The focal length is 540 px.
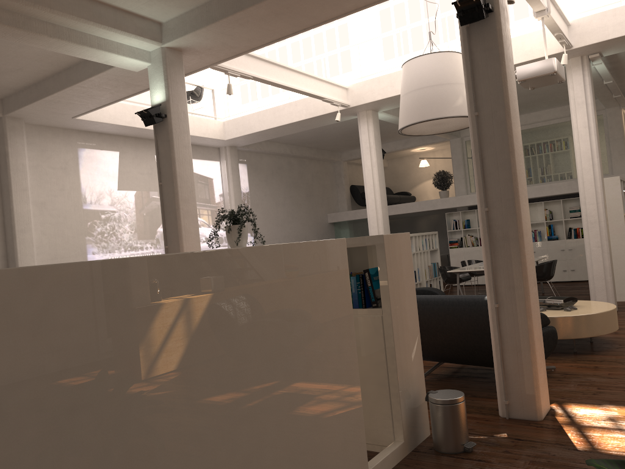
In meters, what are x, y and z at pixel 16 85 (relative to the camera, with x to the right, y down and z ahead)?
(-5.44, -2.74, 9.94)

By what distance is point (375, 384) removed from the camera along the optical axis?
15.7ft

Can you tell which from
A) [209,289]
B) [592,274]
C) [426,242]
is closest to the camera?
[209,289]

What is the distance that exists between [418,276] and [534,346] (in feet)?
30.1

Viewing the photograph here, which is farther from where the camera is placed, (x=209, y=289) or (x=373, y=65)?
(x=373, y=65)

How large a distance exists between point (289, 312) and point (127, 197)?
1080cm

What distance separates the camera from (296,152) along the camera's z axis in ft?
61.2

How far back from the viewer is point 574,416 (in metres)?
5.19

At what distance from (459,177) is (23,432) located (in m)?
17.7

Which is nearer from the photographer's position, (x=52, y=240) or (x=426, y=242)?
(x=52, y=240)

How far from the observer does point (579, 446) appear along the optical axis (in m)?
4.51

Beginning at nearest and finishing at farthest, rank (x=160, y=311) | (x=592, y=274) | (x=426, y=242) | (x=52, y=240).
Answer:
1. (x=160, y=311)
2. (x=592, y=274)
3. (x=52, y=240)
4. (x=426, y=242)

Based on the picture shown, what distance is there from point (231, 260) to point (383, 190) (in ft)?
34.5

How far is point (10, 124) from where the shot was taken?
35.3 feet

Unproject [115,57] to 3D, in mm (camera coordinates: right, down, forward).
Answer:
(-2797, -2511, 7693)

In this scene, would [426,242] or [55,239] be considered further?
[426,242]

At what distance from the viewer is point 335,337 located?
392 centimetres

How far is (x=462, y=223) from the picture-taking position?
18.0 metres

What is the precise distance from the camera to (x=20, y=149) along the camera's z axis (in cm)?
1088

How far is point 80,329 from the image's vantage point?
2.32 metres

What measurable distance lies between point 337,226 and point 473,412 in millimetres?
15338

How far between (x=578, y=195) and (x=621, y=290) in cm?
533

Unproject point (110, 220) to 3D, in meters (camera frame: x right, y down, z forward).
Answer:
(-4.79, -0.34, 12.82)
